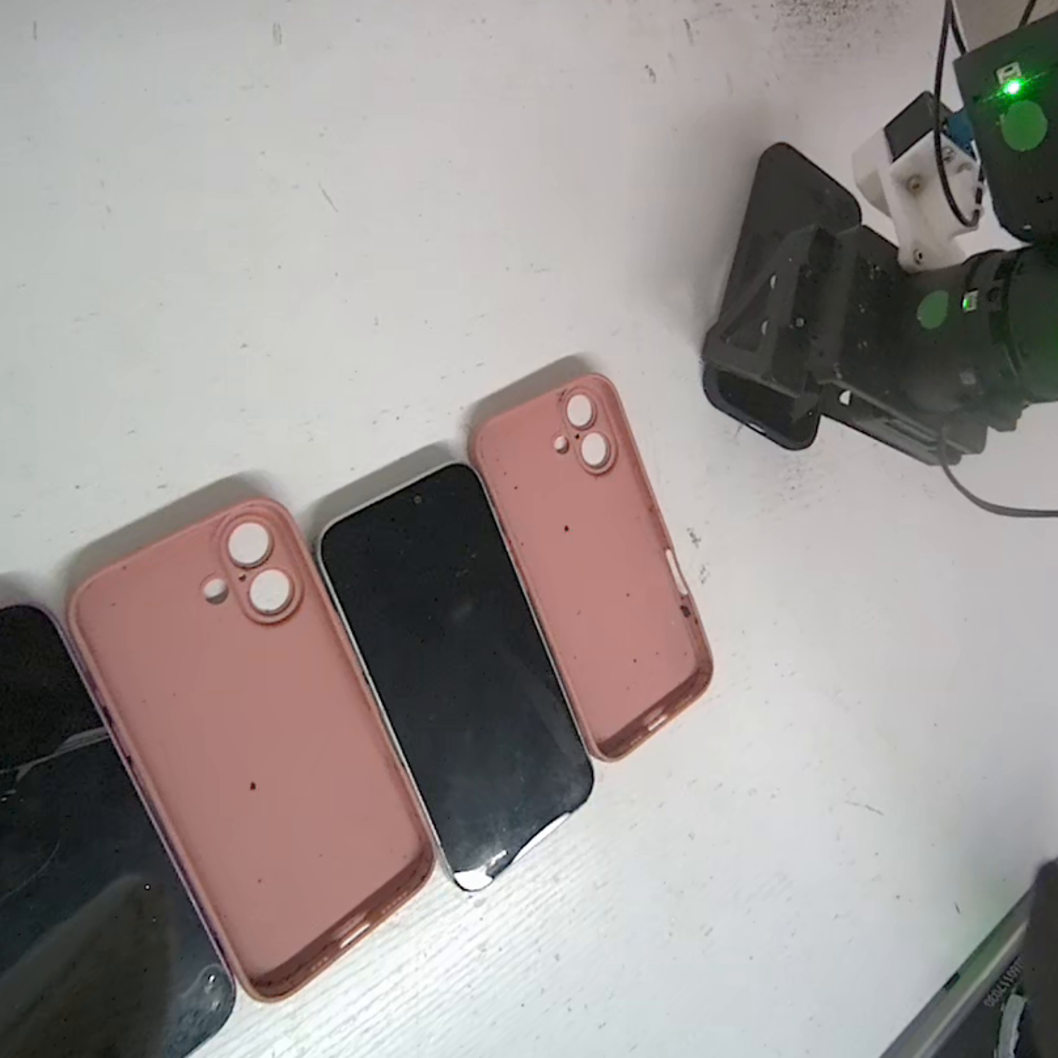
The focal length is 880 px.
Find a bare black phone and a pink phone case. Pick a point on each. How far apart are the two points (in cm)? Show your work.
Bare black phone: pixel (430, 596), depth ≈ 34.5 cm
Pink phone case: pixel (578, 508), depth ≈ 39.4 cm
Difference in the image plane ≈ 6.2 cm
Depth difference = 39.4 − 34.5 = 4.9 cm
Straight-line distance = √(difference in the image plane² + depth difference²) = √(6.2² + 4.9²) = 7.9 cm
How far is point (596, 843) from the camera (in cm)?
38.1
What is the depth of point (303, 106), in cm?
35.0
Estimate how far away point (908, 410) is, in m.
0.379
